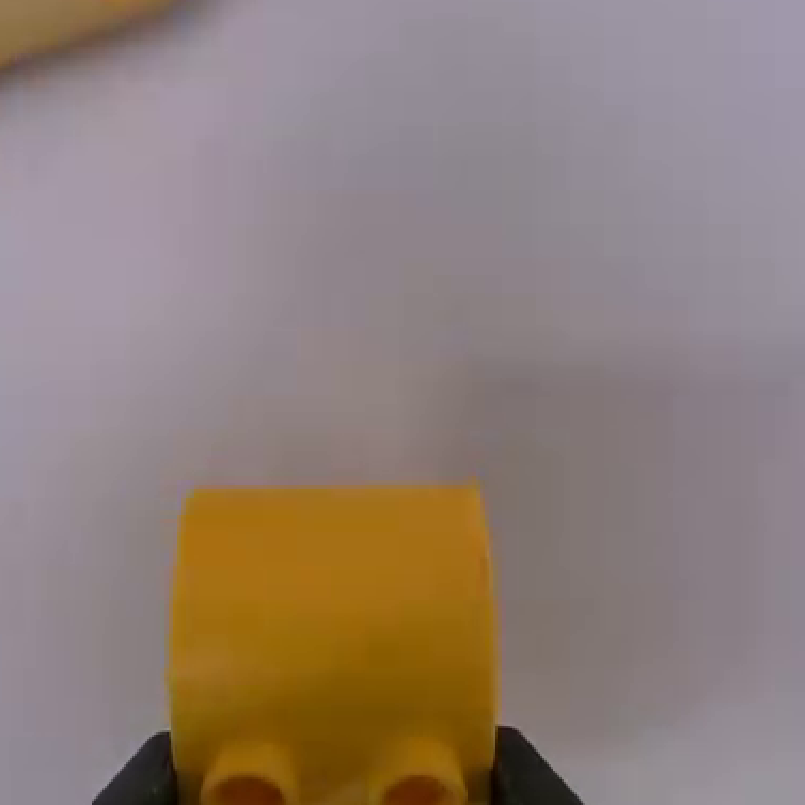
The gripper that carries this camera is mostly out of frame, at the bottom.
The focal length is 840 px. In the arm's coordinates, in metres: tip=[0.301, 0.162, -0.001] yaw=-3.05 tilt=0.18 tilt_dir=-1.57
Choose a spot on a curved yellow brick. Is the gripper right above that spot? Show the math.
Curved yellow brick: pixel (332, 611)
Spot straight below the gripper: (339, 779)
Error right in the image ≈ -0.001 m
Error up in the image ≈ 0.025 m
Image right, in the arm's axes = (cos(yaw), sin(yaw)) = (cos(-3.05), sin(-3.05)) = (-0.996, -0.091)
Image up, in the arm's axes = (-sin(yaw), cos(yaw)) = (0.091, -0.996)
Move = error right × image right + error up × image up = -0.001 × (-0.996, -0.091) + 0.025 × (0.091, -0.996) = (0.003, -0.025) m
Target = tip + move = (0.301, 0.162) + (0.003, -0.025) = (0.304, 0.137) m
Distance to move = √(0.003² + (-0.025)²) = 0.025 m
Lined up (within 0.02 m)? 0.025 ≥ 0.02, so no
